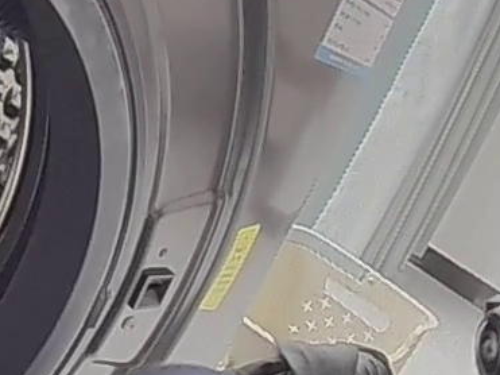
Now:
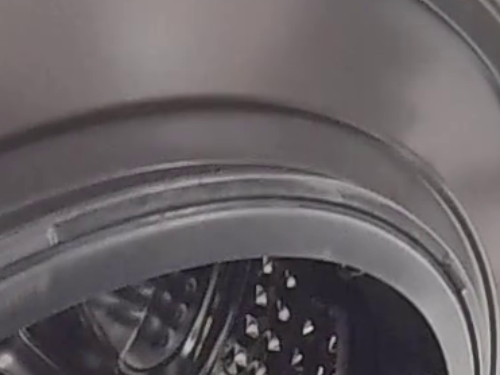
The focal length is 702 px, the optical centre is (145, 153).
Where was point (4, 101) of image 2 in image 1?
out of view
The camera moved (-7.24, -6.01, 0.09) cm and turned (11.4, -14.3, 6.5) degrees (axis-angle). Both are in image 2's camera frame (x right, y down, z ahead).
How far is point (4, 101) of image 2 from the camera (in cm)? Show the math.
In image 1: out of view, so can't triangulate
Depth by eye: about 14.7 cm
